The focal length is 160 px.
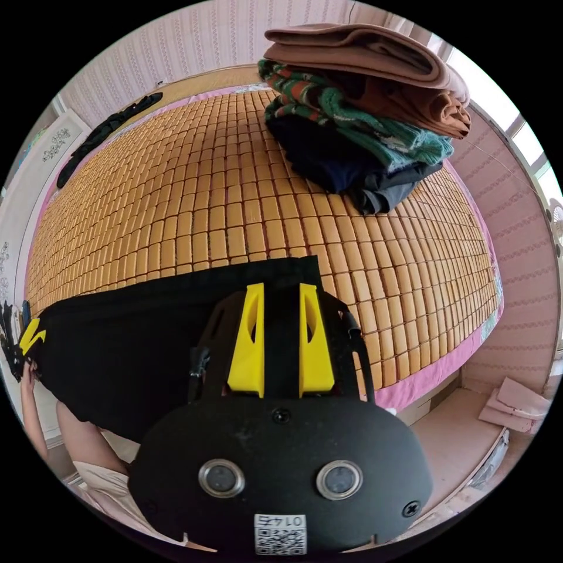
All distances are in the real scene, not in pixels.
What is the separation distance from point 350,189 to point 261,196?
0.13m

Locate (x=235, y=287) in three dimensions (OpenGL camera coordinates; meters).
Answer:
(-0.053, 0.000, -0.182)

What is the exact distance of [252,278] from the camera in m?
0.18

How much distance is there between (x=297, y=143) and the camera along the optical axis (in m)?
0.20

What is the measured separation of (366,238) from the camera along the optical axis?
0.20 meters

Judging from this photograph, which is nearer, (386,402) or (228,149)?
(386,402)

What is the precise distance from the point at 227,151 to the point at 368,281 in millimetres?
318

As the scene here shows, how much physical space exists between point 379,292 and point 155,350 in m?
0.29

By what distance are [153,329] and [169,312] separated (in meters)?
0.03

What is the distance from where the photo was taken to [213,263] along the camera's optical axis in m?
0.19

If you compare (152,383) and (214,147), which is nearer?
(152,383)

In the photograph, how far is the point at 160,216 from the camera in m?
0.20

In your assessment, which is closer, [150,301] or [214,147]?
[150,301]

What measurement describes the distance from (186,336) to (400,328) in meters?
0.27

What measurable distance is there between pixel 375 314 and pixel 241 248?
187mm

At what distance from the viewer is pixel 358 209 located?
0.686 feet

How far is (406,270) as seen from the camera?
197 mm

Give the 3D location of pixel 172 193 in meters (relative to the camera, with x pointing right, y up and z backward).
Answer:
(-0.177, 0.150, -0.206)

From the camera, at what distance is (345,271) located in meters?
0.19

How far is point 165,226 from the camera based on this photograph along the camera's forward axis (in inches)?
7.59

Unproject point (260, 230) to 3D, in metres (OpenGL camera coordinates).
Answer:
(-0.027, 0.070, -0.197)
